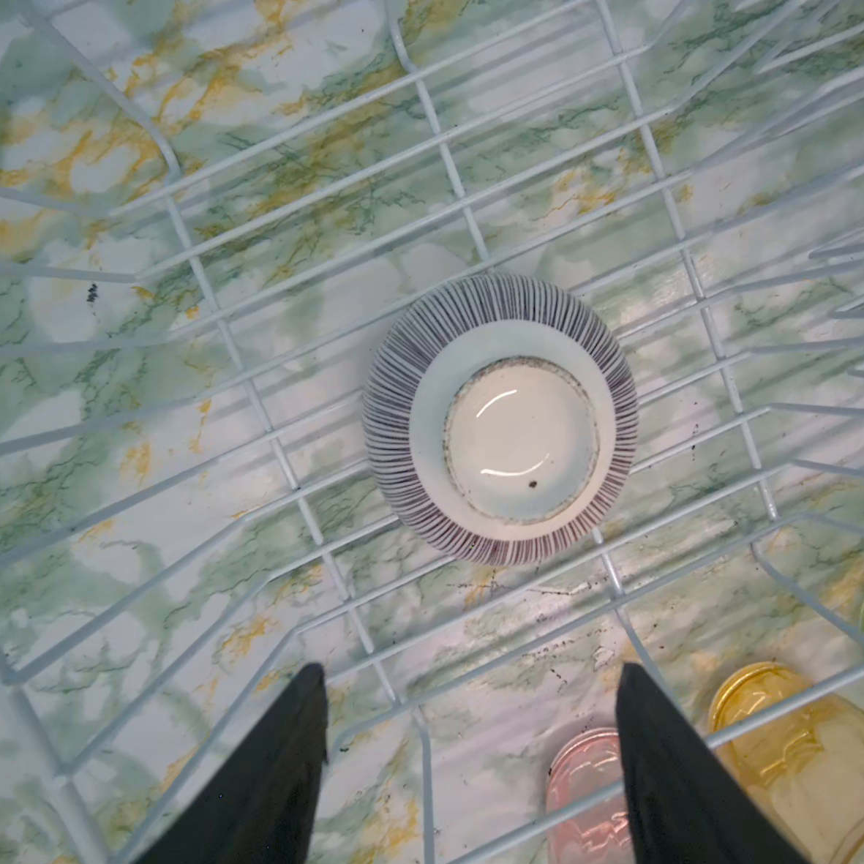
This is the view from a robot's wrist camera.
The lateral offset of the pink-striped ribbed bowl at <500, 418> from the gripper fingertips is 1 centimetre to the right.
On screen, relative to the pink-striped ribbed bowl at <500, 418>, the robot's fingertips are lower.
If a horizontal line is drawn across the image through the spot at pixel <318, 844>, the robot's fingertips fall above it.
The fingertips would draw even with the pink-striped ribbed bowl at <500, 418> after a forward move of 7 centimetres.
